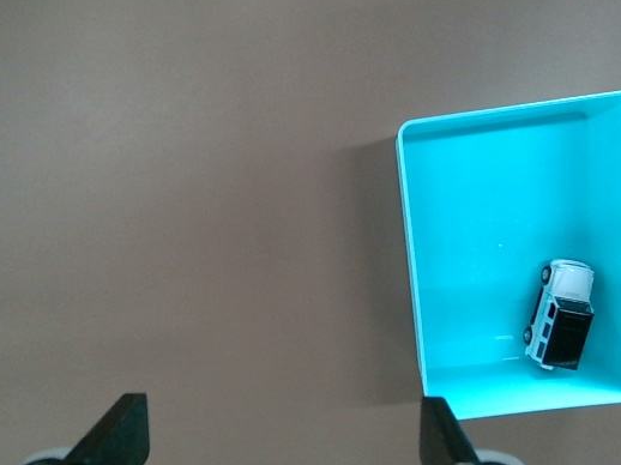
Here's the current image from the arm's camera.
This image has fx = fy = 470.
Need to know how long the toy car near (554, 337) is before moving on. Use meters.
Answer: 0.130 m
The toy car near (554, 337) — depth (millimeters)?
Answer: 528 mm
